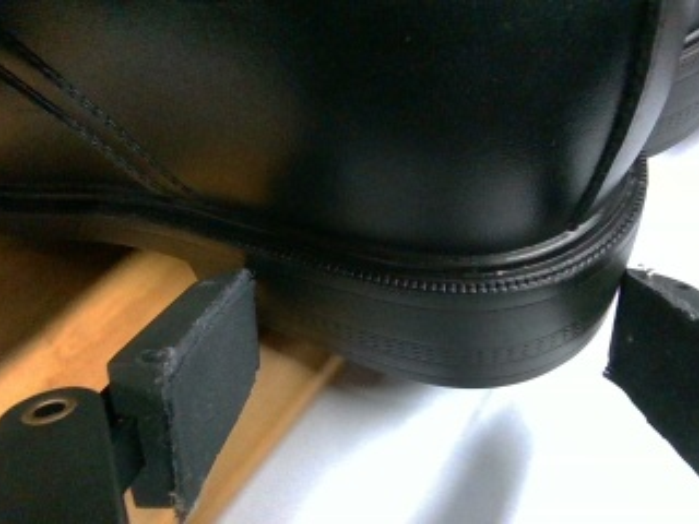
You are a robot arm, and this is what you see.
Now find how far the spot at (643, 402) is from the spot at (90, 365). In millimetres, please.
The spot at (643, 402) lies at a distance from the spot at (90, 365) of about 140 millimetres.

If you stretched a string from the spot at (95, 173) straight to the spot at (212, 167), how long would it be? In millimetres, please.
The distance separating the spot at (95, 173) and the spot at (212, 167) is roughly 33 millimetres.

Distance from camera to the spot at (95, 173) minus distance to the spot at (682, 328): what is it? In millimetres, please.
Taking the spot at (682, 328) as the reference, the spot at (95, 173) is farther away by 30 millimetres.

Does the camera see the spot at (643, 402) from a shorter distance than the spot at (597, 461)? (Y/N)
Y

